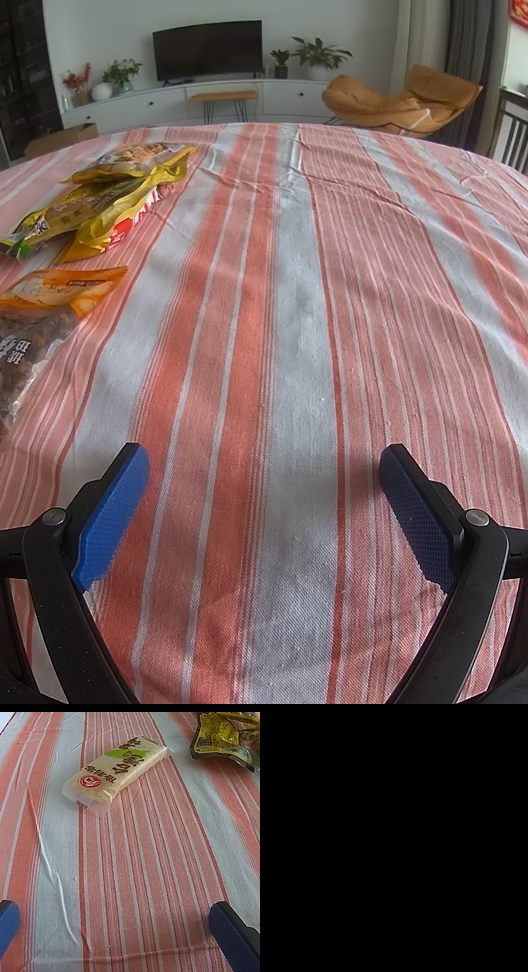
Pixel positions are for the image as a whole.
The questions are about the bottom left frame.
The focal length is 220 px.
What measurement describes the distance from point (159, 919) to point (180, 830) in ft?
0.213

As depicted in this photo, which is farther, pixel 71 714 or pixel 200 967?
pixel 71 714

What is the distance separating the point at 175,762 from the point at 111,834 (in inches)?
4.11

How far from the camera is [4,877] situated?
122 millimetres

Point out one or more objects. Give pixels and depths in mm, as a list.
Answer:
- cream rice-cracker pack (116, 771): 161 mm
- orange-and-white striped tablecloth (110, 865): 133 mm

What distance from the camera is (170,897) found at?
0.124m

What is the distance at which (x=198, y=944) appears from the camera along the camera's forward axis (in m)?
0.108

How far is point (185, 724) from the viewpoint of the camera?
25.3 centimetres

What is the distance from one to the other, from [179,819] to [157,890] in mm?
57

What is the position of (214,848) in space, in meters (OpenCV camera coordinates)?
(0.057, 0.004, 0.145)

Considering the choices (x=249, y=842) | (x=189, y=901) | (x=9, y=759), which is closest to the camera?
(x=189, y=901)

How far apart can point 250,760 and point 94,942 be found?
0.678 feet

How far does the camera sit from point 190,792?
176 millimetres

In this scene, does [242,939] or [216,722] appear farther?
[216,722]

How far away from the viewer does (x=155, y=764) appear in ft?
0.606

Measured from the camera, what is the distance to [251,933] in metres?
0.079

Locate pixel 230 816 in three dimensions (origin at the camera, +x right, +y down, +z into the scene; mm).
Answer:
(79, -20, 164)

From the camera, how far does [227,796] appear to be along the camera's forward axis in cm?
17.7
